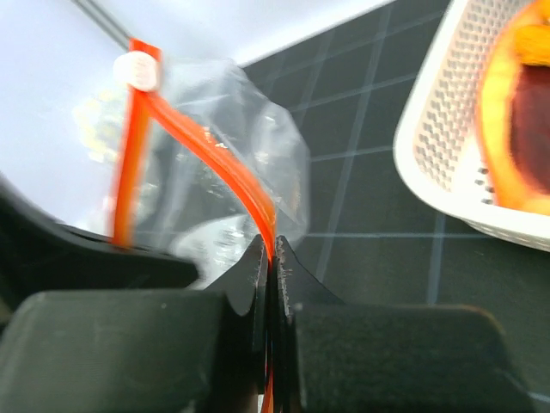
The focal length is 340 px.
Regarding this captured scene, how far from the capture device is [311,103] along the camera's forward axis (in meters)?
0.506

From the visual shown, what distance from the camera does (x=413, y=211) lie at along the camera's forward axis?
0.316m

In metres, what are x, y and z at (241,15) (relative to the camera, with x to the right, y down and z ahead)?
(-0.067, -0.370, 0.648)

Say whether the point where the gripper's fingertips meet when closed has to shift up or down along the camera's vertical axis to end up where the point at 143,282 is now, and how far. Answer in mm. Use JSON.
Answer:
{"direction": "down", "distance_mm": 25}

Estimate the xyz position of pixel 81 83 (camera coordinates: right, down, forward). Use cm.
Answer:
(-42.1, -26.4, 72.0)

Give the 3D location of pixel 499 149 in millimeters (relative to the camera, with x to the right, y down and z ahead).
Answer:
(177, -45, 265)

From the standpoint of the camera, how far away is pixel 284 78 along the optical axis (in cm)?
59.4

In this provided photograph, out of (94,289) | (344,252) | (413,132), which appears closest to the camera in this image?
(94,289)

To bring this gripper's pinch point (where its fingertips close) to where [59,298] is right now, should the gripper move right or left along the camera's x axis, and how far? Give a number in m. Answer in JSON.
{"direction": "left", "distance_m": 0.019}

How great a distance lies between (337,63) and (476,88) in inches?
10.10

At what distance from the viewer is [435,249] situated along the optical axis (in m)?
0.285

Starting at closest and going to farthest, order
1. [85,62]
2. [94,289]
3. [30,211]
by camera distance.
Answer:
[30,211]
[94,289]
[85,62]

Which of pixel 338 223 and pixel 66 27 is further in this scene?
pixel 66 27

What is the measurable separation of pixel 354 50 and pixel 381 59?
6.8cm

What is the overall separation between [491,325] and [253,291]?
0.197ft

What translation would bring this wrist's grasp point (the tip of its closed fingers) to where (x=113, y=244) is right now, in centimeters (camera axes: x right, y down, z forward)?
(-8.4, 0.3, 2.8)

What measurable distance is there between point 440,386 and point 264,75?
680 mm

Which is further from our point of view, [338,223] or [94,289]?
[338,223]

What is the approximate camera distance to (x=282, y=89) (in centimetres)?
58.1

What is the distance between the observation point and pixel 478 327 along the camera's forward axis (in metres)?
0.033

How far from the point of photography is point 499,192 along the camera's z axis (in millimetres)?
253

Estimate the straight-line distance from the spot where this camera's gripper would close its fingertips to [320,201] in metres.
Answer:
0.252

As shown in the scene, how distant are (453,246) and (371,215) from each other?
0.277 ft

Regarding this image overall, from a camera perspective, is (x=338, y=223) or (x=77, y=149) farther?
(x=77, y=149)

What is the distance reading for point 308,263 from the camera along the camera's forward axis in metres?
0.358

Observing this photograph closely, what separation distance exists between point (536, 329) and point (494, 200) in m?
0.281

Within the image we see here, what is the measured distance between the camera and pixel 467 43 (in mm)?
297
